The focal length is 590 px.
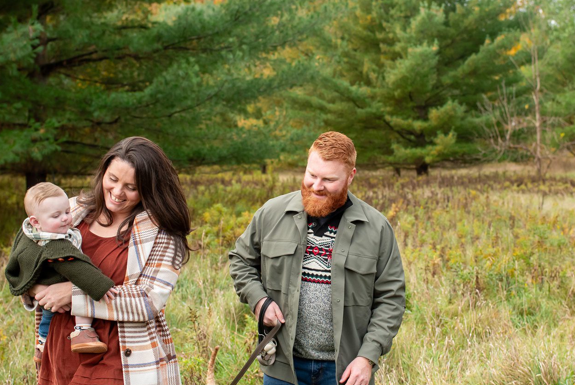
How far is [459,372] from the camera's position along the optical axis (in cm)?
373

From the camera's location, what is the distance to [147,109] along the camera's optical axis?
31.1 feet

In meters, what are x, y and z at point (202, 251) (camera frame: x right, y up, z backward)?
(-0.94, -0.65, -6.41)

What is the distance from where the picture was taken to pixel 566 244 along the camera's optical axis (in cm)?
640

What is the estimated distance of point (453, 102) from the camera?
19527mm

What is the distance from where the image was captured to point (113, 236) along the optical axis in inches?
85.6

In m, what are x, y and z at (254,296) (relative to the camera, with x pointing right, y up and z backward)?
(-0.14, -0.44, -2.45)

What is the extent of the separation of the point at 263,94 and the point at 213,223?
3.81m

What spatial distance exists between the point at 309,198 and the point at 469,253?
426 cm

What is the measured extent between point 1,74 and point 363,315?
819 cm

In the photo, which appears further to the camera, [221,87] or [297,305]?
[221,87]

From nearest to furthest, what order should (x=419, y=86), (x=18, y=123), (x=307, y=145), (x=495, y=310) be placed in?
(x=495, y=310) → (x=18, y=123) → (x=307, y=145) → (x=419, y=86)

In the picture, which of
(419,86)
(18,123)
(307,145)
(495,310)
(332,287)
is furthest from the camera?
(419,86)

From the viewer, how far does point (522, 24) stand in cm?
2066

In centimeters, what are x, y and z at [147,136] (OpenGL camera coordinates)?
(-247, 98, -1027)

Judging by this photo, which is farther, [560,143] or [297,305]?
[560,143]

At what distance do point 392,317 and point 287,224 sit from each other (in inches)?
22.4

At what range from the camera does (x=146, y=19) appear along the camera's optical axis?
35.0 feet

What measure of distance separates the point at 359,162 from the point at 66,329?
20181mm

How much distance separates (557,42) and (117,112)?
20.8 meters

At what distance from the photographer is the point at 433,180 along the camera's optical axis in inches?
607

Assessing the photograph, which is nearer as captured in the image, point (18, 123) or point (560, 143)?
point (18, 123)

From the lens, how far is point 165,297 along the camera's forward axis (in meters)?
2.04
